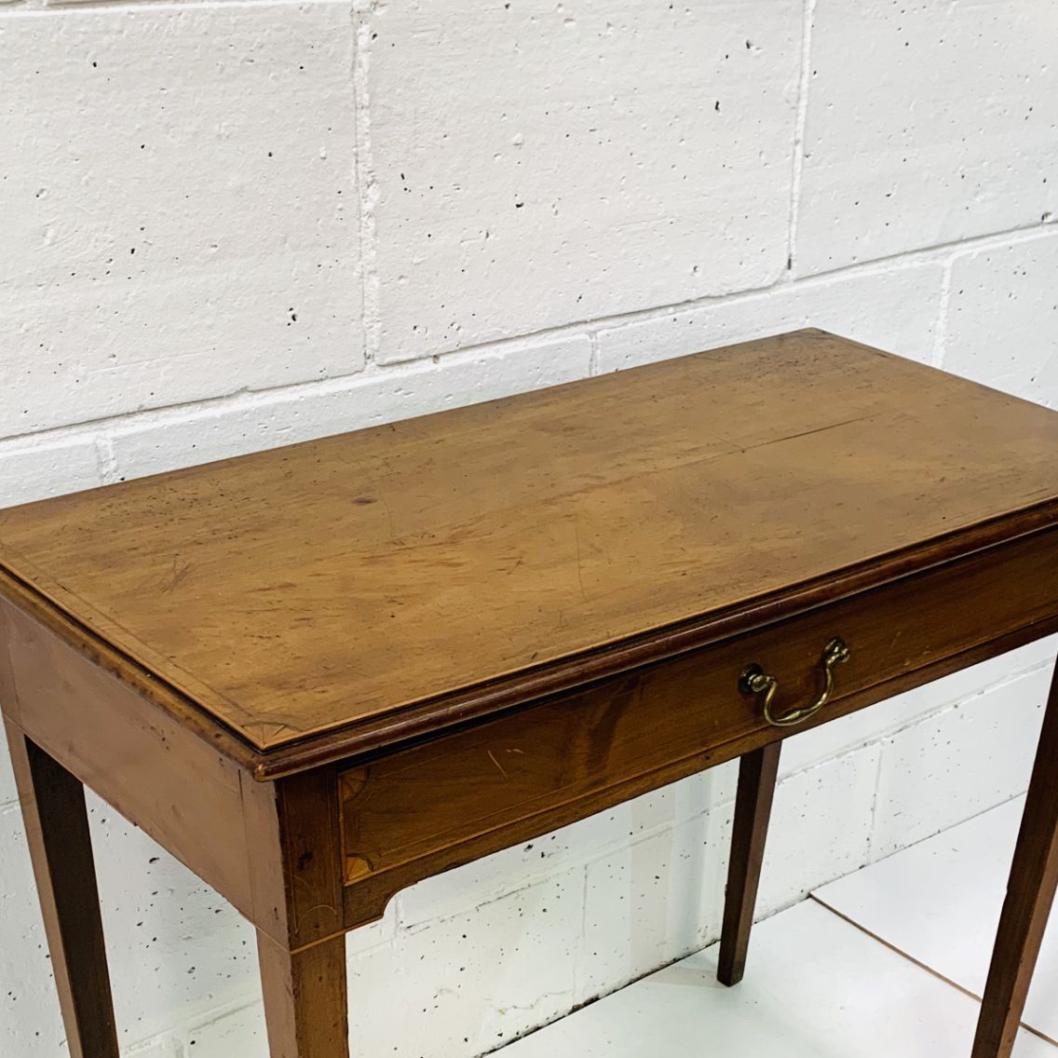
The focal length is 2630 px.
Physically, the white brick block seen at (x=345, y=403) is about 40 centimeters in length.
